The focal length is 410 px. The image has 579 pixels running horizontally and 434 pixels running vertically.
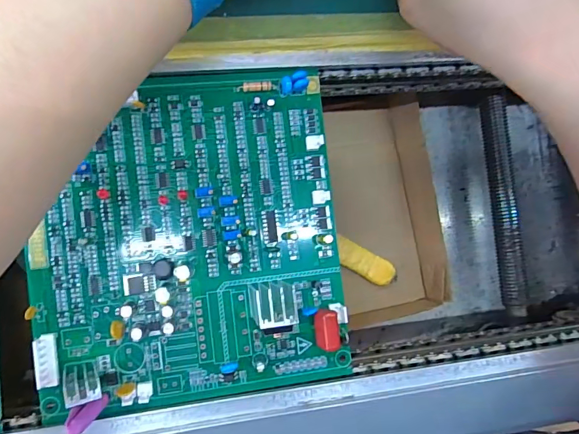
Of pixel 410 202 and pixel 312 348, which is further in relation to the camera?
pixel 410 202

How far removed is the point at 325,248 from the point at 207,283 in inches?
2.94

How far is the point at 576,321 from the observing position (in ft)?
1.082

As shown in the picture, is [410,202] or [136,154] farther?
[410,202]

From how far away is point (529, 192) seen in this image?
16.05 inches

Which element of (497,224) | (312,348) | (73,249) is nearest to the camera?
(73,249)

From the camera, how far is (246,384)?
0.236 meters

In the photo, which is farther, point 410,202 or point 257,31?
point 410,202

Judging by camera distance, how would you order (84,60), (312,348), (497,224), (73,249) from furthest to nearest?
(497,224)
(312,348)
(73,249)
(84,60)

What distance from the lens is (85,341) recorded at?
21.9 cm

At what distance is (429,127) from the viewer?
15.20 inches

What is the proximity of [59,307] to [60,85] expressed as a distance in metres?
0.148

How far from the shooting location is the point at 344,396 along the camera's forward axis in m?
0.242

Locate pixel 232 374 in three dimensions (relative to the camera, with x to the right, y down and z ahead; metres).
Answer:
(-0.034, 0.092, 0.234)

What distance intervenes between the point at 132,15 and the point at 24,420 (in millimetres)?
219

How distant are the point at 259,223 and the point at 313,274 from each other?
4.6cm

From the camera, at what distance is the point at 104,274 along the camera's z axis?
0.222 meters

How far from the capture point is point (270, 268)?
24.3 centimetres

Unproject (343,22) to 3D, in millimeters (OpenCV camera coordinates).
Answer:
(31, -115, 245)

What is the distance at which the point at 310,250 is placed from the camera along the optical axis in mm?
249

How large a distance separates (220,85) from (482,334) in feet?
0.829

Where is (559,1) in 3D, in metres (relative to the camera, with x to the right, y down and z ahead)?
(0.117, -0.094, 0.187)

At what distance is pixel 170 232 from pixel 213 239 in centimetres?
2.5
